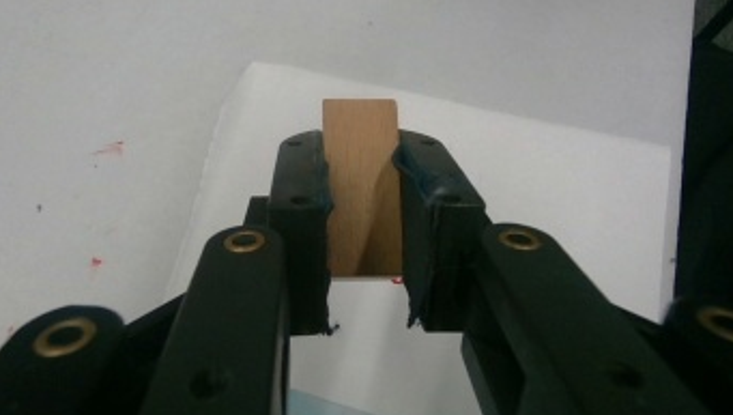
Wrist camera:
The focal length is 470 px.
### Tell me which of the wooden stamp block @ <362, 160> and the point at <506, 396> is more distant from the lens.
wooden stamp block @ <362, 160>

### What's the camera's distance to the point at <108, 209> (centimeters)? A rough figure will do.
16

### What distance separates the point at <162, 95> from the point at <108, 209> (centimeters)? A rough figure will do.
5

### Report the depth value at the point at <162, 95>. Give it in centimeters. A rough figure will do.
18

